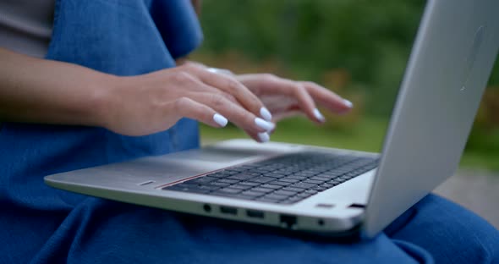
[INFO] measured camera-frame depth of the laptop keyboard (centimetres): 76.8
